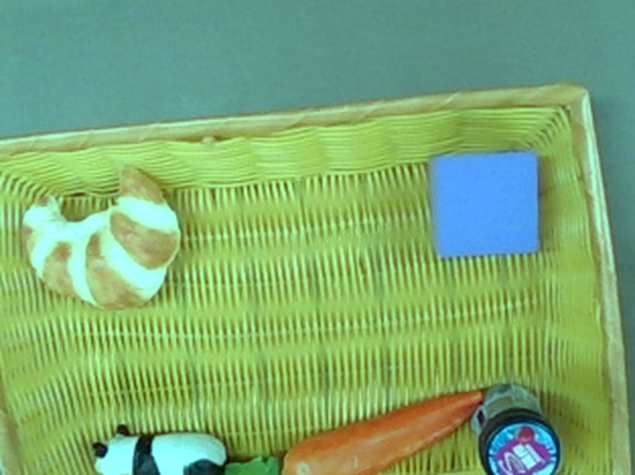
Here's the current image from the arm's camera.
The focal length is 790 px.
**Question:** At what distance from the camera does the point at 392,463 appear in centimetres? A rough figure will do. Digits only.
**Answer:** 52

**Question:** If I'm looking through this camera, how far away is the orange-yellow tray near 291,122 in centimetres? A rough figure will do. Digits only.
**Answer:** 48

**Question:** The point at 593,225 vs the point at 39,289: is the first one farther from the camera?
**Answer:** no

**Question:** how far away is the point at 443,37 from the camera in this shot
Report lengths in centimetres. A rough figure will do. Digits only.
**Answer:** 53

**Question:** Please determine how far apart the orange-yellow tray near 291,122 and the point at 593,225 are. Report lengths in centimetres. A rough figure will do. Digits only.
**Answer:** 19

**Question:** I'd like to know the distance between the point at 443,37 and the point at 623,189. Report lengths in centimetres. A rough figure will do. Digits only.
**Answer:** 16

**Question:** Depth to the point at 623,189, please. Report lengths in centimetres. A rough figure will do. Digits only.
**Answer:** 52

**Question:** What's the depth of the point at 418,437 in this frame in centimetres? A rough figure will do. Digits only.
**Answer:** 51

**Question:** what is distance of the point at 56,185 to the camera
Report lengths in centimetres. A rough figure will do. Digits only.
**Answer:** 54

